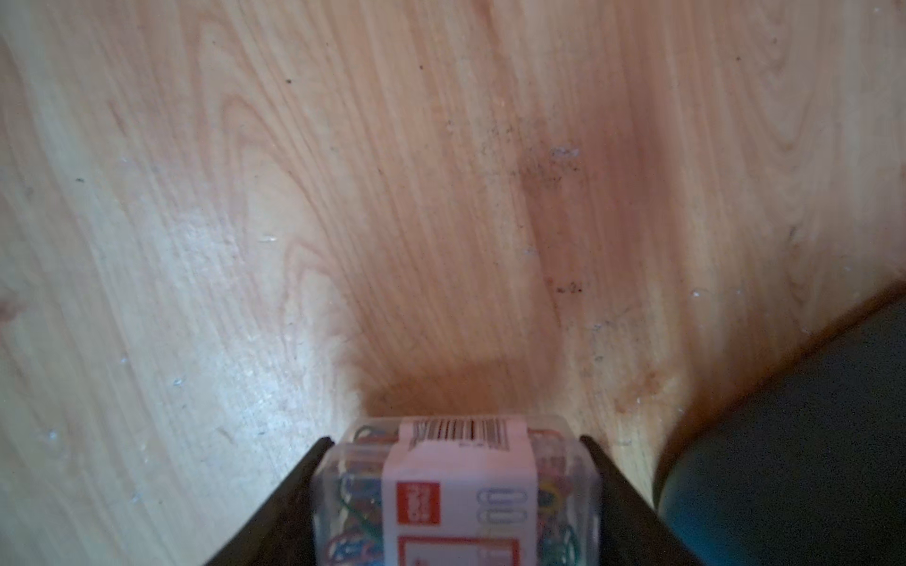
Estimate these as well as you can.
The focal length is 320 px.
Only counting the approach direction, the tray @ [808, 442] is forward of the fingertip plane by 2 cm.
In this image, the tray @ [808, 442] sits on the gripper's right.
